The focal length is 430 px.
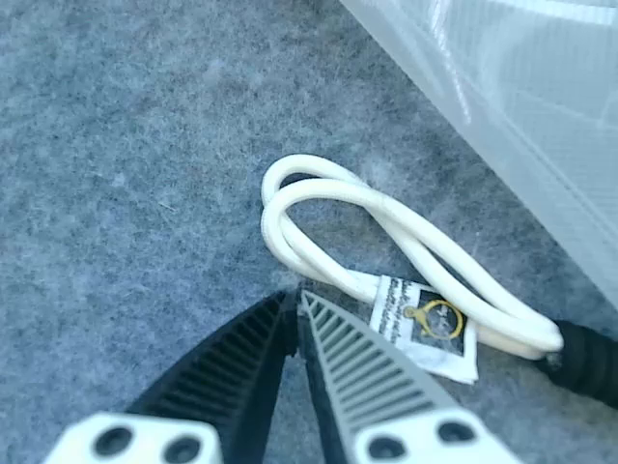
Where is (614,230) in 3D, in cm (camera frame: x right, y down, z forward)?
(9.3, 0.0, 13.3)

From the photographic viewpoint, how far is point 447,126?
0.143 meters

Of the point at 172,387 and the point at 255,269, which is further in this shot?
the point at 255,269

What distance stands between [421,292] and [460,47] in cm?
8.1

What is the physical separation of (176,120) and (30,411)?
0.112m

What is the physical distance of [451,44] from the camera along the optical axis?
0.145m

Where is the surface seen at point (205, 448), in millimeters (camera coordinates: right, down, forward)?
(-17, 36, 72)

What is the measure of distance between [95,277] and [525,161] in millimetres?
147

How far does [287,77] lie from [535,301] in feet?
0.353

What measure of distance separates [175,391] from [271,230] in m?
0.057

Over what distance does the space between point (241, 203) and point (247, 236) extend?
0.45 inches

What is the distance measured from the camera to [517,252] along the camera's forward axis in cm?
13.4

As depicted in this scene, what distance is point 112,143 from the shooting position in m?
0.156

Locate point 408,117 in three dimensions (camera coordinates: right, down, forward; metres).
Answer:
(0.033, -0.037, 0.144)

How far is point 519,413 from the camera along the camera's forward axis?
0.129 meters

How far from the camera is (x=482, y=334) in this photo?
0.423 ft

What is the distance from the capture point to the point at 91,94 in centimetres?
16.0

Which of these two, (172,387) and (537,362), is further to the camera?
(537,362)

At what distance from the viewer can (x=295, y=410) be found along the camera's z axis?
0.138 m

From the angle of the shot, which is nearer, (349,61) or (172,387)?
(172,387)

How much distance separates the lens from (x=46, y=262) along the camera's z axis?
0.155m
